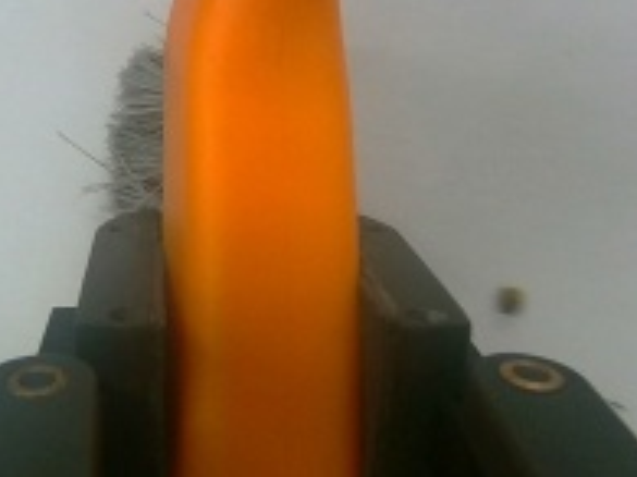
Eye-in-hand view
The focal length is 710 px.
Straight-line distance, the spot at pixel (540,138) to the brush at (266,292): eight centimetres.
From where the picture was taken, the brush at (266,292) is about eight centimetres away.
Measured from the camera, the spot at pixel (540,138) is fourteen centimetres away.
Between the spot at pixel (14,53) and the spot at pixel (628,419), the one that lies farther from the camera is the spot at pixel (14,53).
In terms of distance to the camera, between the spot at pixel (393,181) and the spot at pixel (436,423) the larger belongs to the spot at pixel (393,181).
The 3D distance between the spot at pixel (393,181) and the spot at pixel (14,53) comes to ten centimetres.
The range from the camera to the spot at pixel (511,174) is fourteen centimetres.
